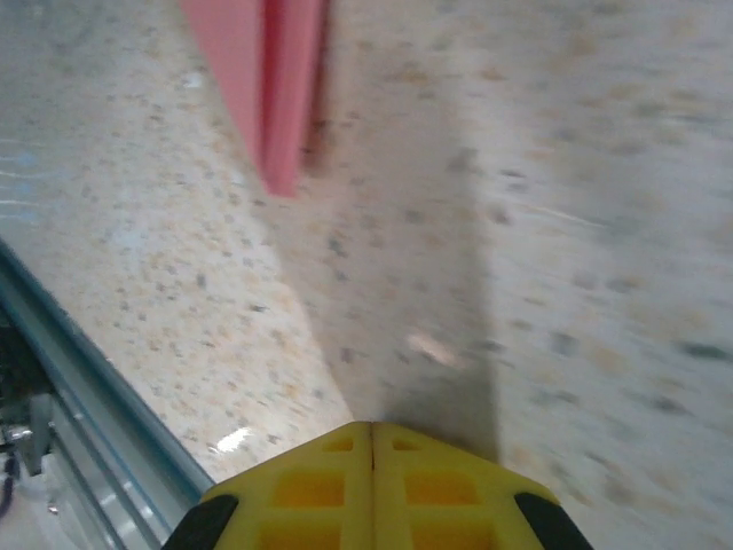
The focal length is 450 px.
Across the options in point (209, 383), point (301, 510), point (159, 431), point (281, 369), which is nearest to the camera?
point (301, 510)

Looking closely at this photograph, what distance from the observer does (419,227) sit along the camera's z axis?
0.085 m

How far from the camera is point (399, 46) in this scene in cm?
8.4

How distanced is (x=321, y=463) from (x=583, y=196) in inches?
2.30

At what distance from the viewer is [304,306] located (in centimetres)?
10.8

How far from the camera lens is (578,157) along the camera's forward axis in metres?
0.065

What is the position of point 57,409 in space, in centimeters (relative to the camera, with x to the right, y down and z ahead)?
(-18.1, 7.6, 25.9)

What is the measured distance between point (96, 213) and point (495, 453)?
0.613ft

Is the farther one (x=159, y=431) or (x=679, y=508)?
(x=159, y=431)

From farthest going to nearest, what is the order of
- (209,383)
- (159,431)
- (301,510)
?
1. (159,431)
2. (209,383)
3. (301,510)

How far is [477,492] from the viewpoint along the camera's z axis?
0.065m

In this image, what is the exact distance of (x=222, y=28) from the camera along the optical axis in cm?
11.2

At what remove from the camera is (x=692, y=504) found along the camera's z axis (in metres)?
0.060

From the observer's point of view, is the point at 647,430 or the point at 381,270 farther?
the point at 381,270

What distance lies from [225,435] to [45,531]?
0.259 metres

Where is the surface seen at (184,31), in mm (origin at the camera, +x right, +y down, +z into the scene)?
(-54, -73, 131)

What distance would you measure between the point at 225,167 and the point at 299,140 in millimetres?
37

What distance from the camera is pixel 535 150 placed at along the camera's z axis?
0.069 meters

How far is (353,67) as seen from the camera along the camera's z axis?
0.091 m

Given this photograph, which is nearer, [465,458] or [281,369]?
[465,458]

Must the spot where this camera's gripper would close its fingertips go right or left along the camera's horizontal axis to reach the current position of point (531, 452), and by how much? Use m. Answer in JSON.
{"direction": "right", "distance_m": 0.026}

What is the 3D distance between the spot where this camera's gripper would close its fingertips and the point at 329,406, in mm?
17

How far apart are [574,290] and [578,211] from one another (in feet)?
0.039

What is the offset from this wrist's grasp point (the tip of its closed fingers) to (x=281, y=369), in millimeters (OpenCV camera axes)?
(-24, -11, 23)

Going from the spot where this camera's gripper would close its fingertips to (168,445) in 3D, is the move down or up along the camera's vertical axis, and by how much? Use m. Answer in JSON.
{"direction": "down", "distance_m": 0.029}

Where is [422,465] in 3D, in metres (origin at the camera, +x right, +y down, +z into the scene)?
(0.009, 0.030, 0.072)
